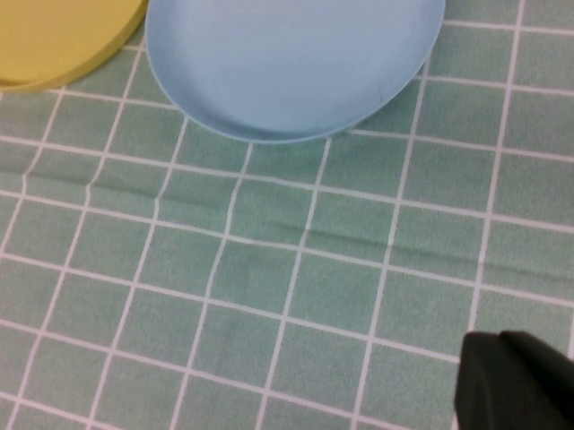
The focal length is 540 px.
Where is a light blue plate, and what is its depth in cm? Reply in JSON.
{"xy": [262, 71], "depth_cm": 36.0}
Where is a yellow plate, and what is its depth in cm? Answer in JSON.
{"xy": [55, 40], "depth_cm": 40.1}
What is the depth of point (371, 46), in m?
0.349
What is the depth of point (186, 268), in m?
0.333
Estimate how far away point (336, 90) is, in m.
0.345
